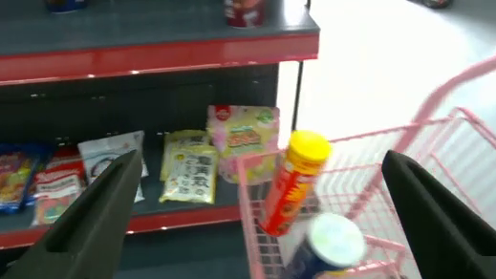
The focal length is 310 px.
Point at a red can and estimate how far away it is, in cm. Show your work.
Pixel: (292, 183)
Opposite edges: (276, 177), (310, 190)
Size in pixels = √((310 − 276)² + (190 − 177)²) = 36 px
Physical size ≈ 5.7 cm
Distance = focal length × physical size ÷ size in pixels = 310 × 5.7 ÷ 36 = 49.1 cm
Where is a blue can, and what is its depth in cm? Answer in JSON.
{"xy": [319, 263], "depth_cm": 33.3}
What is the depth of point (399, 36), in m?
2.694
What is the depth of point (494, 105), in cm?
202.5
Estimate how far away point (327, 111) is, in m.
2.017
